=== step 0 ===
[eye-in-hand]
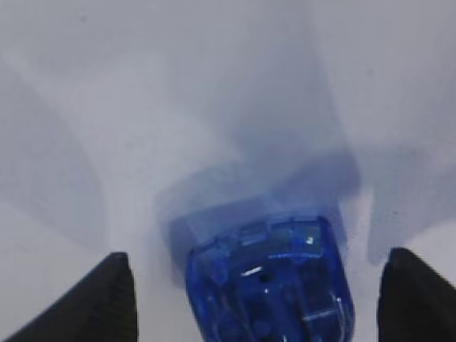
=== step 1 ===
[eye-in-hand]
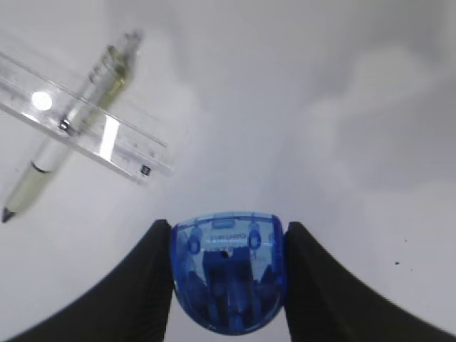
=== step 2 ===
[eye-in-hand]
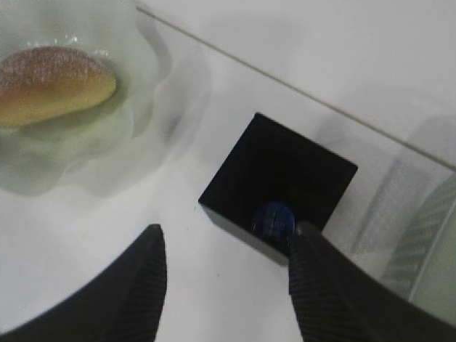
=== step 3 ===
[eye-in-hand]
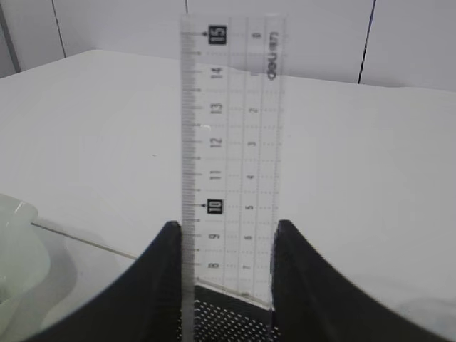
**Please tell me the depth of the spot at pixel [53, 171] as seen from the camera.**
Roughly 43.3 cm.

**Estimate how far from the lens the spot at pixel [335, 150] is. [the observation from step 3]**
Roughly 47.8 cm.

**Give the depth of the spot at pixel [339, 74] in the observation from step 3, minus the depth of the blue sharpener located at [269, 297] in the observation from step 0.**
60.7 cm.

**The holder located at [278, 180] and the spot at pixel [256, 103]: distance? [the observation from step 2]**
Roughly 14.6 cm.

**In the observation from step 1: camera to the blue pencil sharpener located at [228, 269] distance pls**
Roughly 10.8 cm.

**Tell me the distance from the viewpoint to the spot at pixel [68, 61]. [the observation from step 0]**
Roughly 11.6 cm.

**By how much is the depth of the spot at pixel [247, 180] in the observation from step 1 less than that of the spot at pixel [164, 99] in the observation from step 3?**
44.0 cm.

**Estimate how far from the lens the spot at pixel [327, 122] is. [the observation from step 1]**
Roughly 18.1 cm.

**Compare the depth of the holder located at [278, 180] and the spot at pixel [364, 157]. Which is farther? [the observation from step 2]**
The spot at pixel [364, 157].

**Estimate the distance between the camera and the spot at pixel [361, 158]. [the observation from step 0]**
Roughly 12.3 cm.

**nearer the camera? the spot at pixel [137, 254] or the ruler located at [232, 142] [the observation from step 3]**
The ruler located at [232, 142].

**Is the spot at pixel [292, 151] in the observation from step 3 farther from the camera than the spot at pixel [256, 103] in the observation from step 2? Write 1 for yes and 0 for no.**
1

